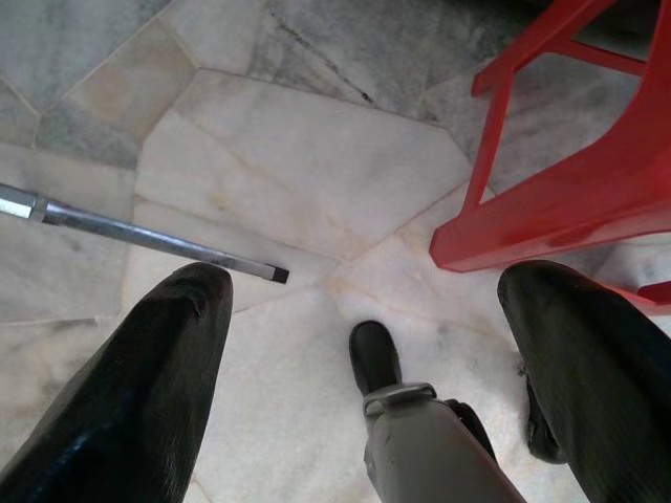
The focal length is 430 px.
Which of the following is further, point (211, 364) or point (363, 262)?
point (363, 262)

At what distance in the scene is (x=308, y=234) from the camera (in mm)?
664

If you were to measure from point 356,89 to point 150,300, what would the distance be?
2.175 feet

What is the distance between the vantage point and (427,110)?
678 millimetres

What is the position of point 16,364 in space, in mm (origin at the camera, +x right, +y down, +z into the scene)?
(-485, 171, 635)

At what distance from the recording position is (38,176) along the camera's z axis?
66.2cm

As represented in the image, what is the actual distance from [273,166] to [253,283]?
0.610ft

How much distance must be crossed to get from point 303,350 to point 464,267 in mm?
269

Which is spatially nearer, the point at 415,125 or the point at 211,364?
the point at 211,364

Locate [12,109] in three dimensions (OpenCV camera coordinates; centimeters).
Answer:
(-51.8, -22.2, 67.1)

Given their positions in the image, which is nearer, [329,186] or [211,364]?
[211,364]

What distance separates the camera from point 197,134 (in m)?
0.673

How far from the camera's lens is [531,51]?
0.538 m

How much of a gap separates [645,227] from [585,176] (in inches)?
2.54

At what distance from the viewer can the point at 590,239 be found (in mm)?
339

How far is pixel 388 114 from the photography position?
2.223 ft

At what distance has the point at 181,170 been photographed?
66.8 centimetres

